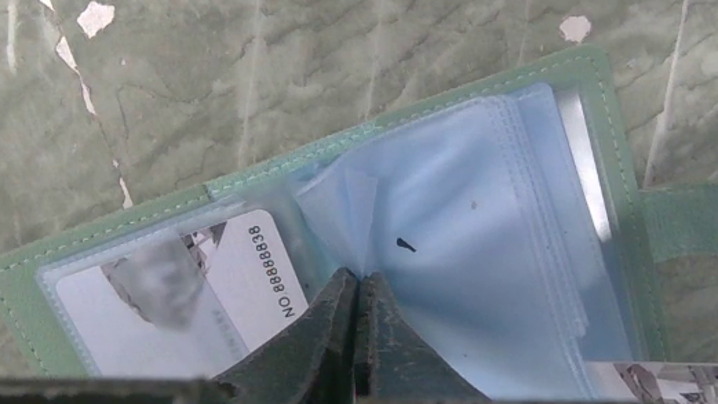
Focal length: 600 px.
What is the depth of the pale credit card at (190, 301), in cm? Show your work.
Physical size ≈ 5.8 cm
Edges: (82, 343), (289, 264)
Size in pixels = √((289 − 82)² + (343 − 264)²) = 222 px
Depth = focal length × physical size / size in pixels = 600 × 5.8 / 222 = 15.7 cm
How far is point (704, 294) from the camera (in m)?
0.168
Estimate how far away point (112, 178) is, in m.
0.144
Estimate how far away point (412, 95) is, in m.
0.146
